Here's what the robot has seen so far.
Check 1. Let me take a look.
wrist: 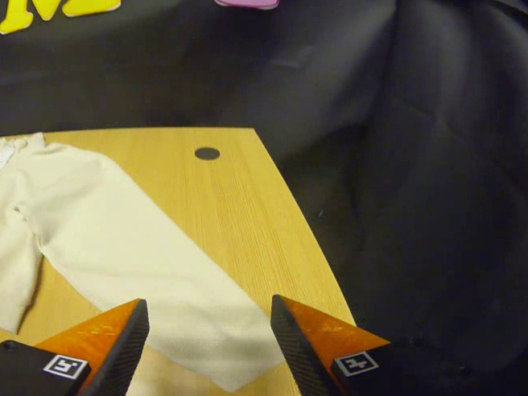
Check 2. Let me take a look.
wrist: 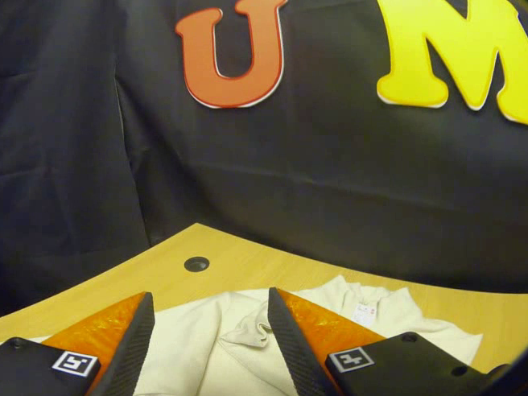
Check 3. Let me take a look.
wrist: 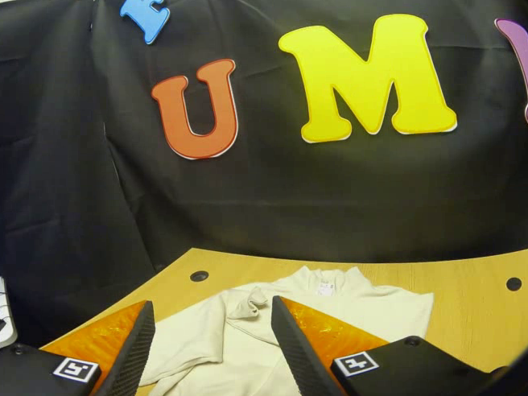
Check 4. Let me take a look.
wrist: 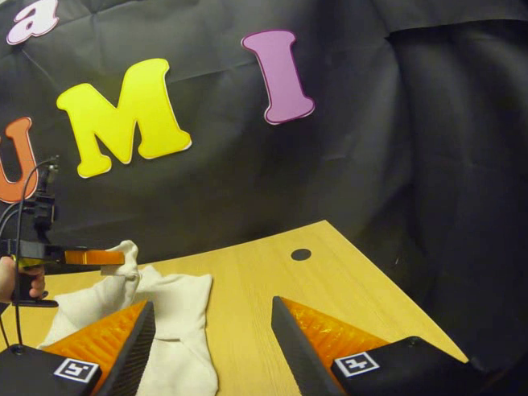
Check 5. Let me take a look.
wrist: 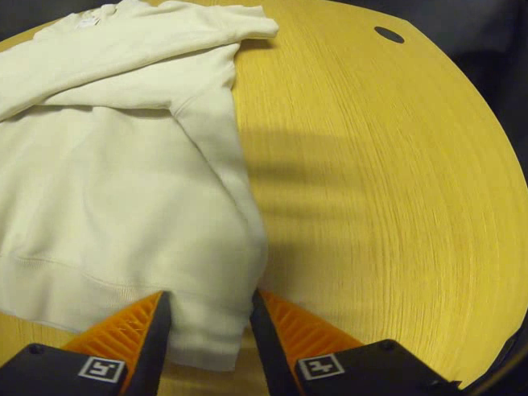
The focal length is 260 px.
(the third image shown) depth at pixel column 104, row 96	31 inches
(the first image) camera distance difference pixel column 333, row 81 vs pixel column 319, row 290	12 inches
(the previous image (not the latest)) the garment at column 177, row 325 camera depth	18 inches
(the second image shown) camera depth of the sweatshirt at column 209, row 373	11 inches
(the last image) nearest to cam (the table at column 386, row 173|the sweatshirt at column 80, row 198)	the sweatshirt
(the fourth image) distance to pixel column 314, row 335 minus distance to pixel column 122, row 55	-17 inches
